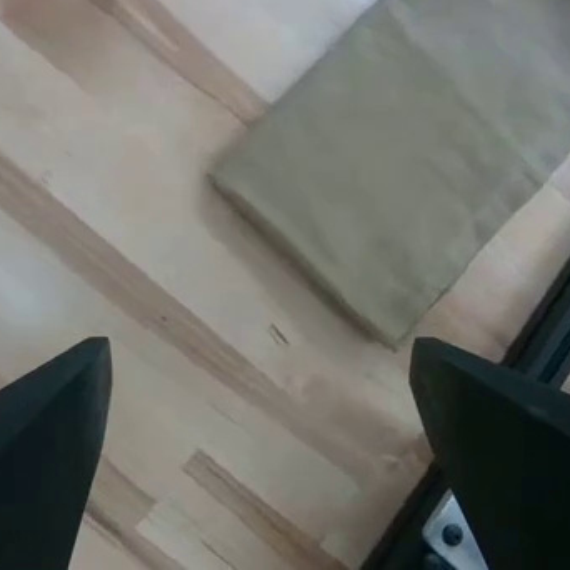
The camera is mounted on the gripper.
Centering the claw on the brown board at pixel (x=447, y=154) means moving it 0.099 m to the right and 0.016 m up.
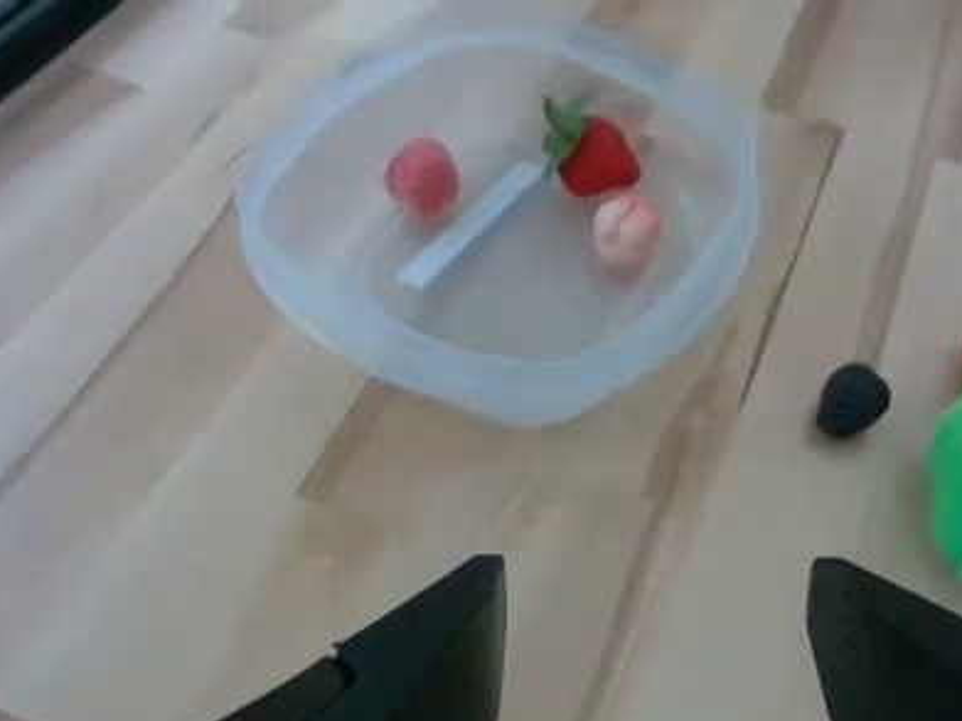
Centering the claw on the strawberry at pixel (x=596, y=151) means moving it 0.007 m to the left and 0.060 m up.
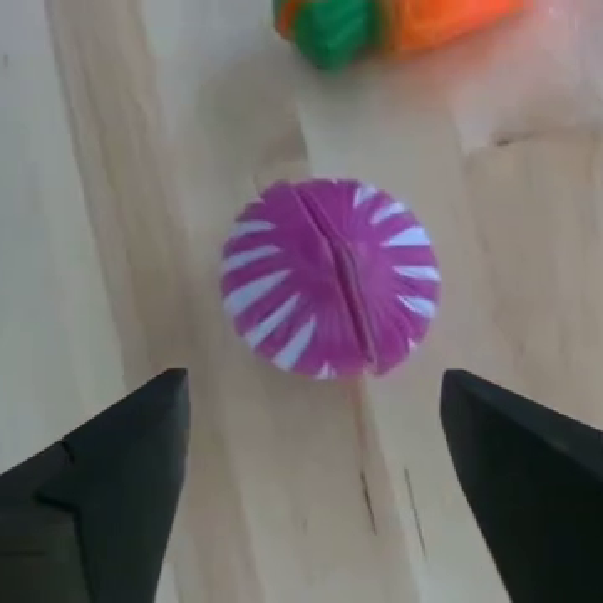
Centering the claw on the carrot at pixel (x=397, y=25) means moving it 0.022 m to the right and 0.075 m up.
